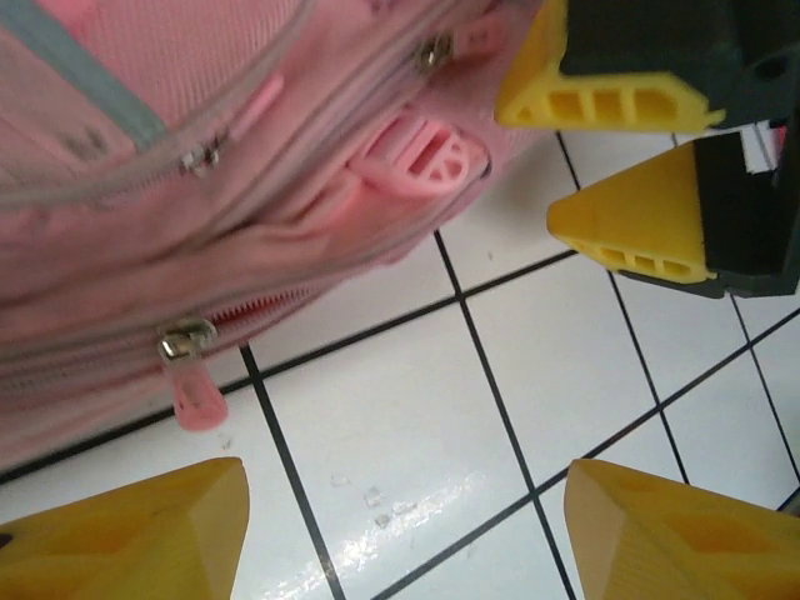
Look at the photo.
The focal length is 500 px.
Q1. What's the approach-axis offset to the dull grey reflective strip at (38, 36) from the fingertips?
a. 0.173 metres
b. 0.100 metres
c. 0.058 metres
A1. c

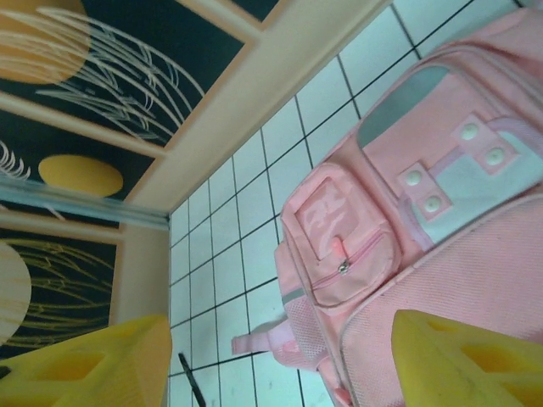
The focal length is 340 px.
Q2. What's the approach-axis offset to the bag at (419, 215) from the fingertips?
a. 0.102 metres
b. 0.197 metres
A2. b

